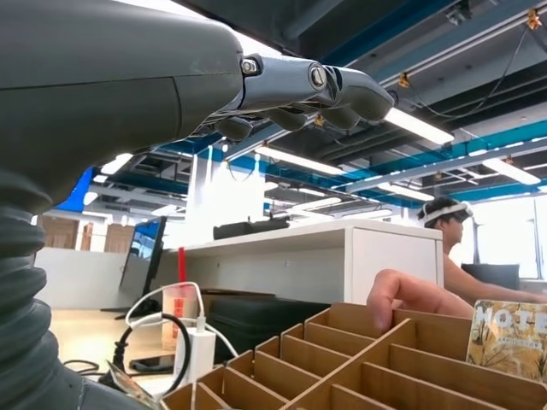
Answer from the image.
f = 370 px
What's the 3D distance pixel (508,342) to pixel (370,275), in inches? Round it.
Estimated: 13 inches.
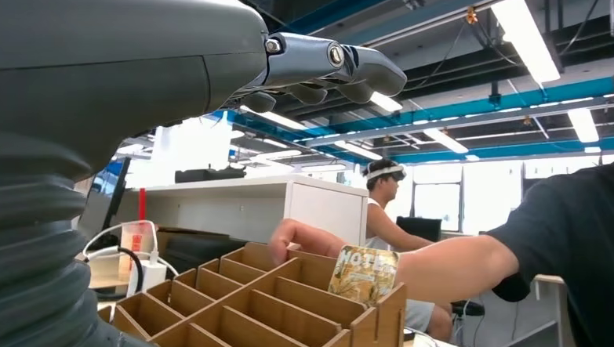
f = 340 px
What's the 3D distance pixel (189,331) to pixel (350,280), in inches? Round it.
Estimated: 5 inches.
